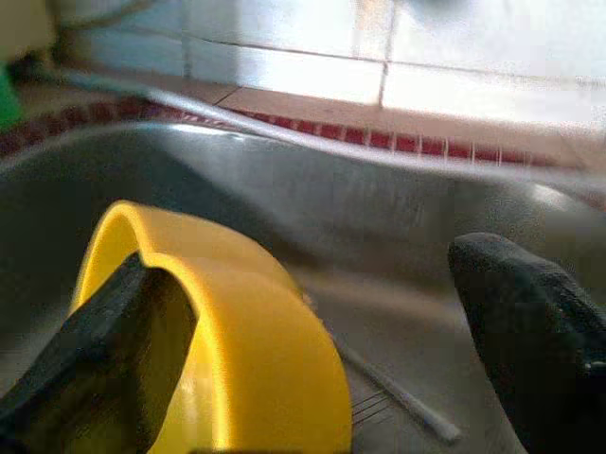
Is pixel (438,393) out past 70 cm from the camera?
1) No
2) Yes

1

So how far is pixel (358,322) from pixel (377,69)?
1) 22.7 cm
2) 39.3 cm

1

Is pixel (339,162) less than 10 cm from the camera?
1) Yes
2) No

2

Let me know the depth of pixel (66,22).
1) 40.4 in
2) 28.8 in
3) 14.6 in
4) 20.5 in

3

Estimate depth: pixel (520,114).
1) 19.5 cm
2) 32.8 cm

2

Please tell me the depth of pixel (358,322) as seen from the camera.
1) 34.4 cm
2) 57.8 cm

1

